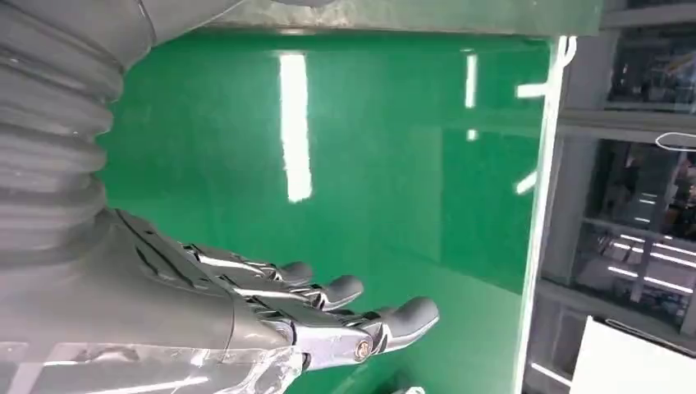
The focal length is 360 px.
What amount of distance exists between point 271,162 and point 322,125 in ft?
0.160

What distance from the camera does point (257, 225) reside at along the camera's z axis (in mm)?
242

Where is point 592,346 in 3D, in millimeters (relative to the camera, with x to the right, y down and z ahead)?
(1384, 838, 1996)

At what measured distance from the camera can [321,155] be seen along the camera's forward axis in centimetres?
26.8

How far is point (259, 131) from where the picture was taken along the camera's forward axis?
0.228 m

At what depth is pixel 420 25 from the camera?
26.6 centimetres

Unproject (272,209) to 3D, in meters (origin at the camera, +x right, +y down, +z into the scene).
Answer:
(-0.053, 0.007, 0.250)

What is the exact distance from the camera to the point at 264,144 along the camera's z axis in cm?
23.4

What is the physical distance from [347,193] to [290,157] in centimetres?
6.8

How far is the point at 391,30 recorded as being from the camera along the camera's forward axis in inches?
9.81

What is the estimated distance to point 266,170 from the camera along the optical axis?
240 mm

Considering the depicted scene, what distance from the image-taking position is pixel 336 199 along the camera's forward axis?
0.292m
